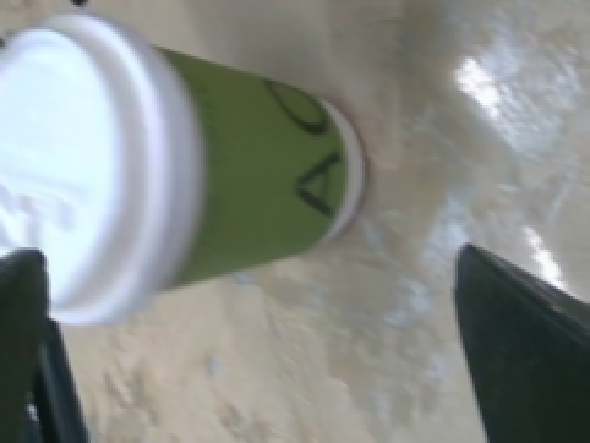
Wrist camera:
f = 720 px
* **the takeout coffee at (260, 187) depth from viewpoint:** 8.3 inches
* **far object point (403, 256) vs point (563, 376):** Point (403, 256)
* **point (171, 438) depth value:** 13.6 inches
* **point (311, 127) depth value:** 9.4 inches
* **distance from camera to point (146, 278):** 7.0 inches
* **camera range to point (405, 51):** 10.1 inches
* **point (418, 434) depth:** 10.4 inches
